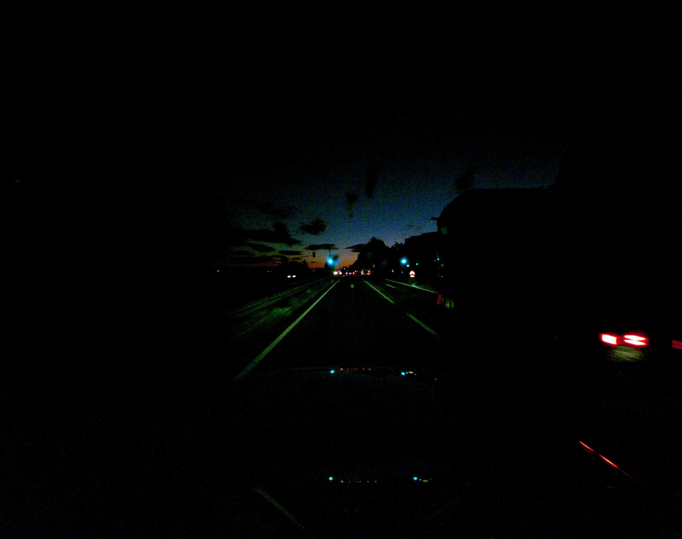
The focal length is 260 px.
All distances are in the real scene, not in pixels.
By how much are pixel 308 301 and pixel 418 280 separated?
21620 mm

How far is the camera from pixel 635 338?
257 cm

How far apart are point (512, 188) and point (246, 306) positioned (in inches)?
275

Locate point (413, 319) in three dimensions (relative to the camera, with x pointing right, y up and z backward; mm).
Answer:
(2036, -1526, -7631)

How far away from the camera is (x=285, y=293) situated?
10.6 metres

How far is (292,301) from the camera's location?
33.3ft

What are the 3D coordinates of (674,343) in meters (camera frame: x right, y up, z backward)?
(3.01, -0.68, -2.34)

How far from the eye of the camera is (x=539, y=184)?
19.7 feet

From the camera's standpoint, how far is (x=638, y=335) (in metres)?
2.51

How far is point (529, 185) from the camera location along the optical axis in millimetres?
5990

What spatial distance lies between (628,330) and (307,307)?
29.2 feet

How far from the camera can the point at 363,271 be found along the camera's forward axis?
210 feet

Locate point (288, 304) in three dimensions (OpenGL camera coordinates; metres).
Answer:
(-2.21, -1.37, -9.76)

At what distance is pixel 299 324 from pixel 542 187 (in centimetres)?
691

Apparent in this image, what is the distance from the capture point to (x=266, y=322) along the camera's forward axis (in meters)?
6.58

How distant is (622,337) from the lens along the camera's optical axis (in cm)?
268
